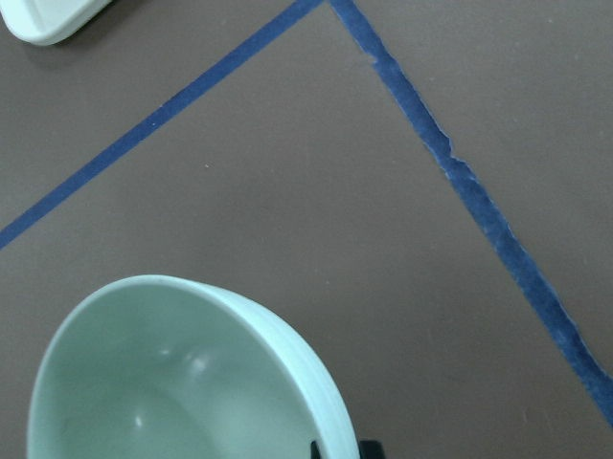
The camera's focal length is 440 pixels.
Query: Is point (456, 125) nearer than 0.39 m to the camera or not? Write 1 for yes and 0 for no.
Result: 1
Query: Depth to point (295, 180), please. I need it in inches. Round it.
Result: Depth: 8 in.
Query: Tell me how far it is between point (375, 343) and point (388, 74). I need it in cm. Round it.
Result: Straight line: 12 cm.
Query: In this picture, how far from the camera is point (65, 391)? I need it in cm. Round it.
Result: Its depth is about 18 cm.
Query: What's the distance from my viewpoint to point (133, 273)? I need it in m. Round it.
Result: I'd say 0.23 m.
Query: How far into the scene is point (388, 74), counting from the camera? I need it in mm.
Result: I'd say 199 mm.
